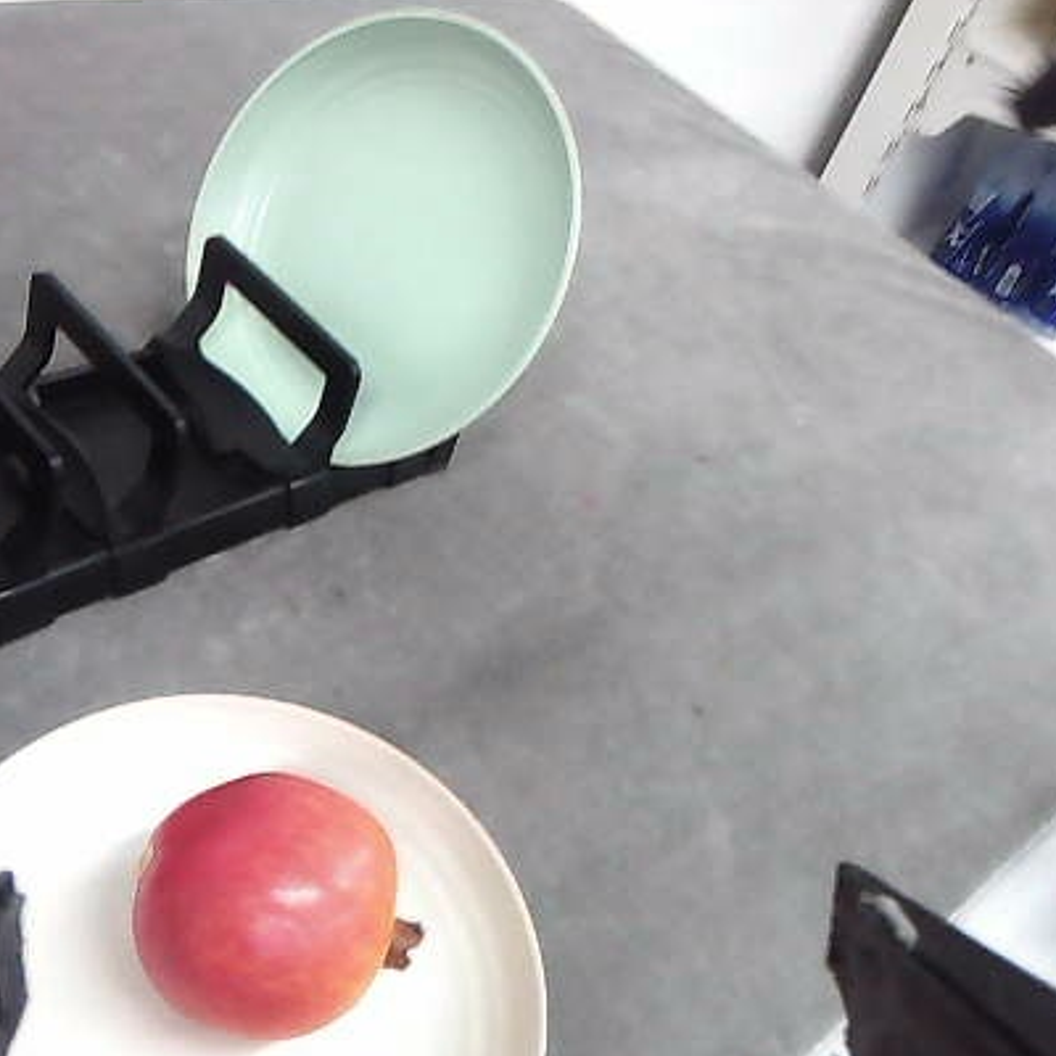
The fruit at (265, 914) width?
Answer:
81 mm
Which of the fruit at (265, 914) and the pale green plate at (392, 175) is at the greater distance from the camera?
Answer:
the pale green plate
